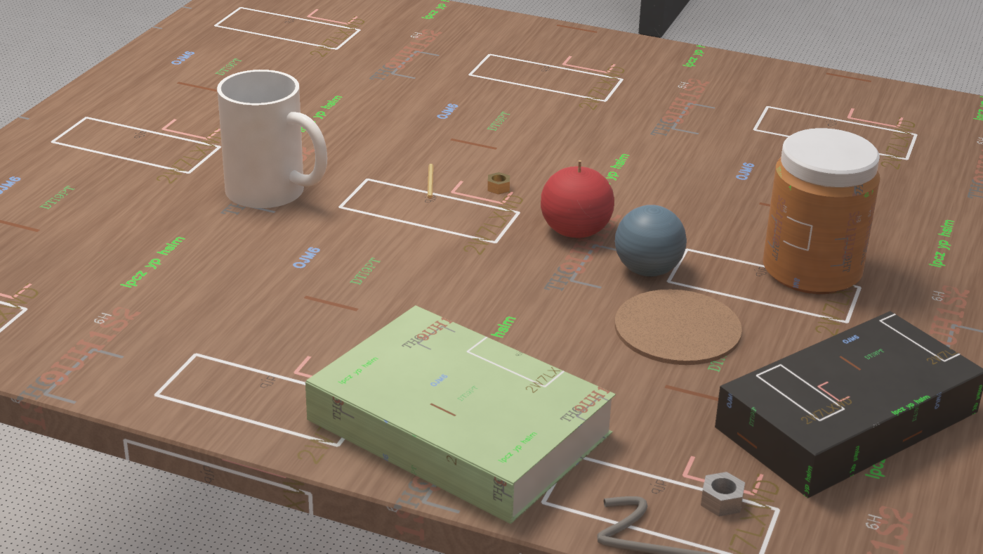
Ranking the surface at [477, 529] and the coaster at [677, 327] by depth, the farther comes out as the coaster at [677, 327].
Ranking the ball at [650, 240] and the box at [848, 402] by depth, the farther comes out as the ball.
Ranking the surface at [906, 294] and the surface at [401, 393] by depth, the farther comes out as the surface at [906, 294].
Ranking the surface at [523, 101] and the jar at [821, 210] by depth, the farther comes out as the surface at [523, 101].
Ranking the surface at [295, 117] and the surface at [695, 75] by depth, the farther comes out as the surface at [695, 75].
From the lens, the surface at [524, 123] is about 147 centimeters away.
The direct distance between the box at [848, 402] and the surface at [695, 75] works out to 59 centimeters.
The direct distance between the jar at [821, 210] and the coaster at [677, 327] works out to 14 centimeters.
